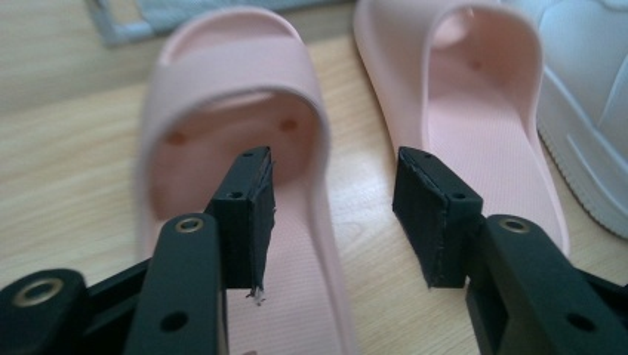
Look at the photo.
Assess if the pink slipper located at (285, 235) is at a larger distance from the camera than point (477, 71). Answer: Nope
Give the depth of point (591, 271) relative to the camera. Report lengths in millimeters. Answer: 199 mm
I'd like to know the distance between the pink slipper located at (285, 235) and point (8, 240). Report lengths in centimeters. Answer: 14.1 cm
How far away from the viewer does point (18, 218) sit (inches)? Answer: 6.6 in
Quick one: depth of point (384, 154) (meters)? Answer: 0.222 m
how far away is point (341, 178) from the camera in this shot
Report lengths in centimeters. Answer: 20.8 cm
